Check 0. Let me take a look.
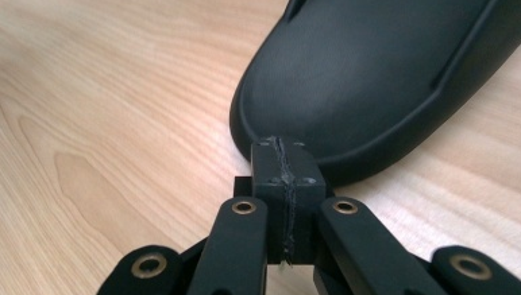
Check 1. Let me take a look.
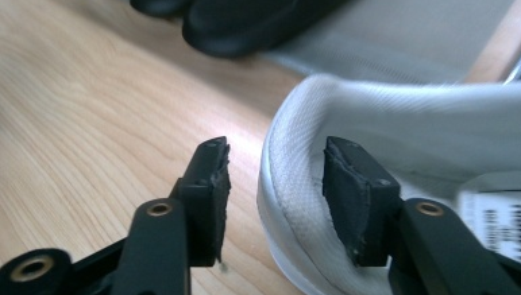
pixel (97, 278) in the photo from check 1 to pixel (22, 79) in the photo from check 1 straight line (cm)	35.1
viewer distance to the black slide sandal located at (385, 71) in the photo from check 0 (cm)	10.6
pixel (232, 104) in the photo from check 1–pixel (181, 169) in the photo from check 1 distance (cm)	6.2
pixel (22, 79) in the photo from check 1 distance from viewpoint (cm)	31.1
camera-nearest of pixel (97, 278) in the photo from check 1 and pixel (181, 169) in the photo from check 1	pixel (97, 278) in the photo from check 1
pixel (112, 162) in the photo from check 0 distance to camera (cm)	17.2
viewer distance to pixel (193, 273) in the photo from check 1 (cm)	17.7
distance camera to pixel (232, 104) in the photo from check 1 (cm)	22.4
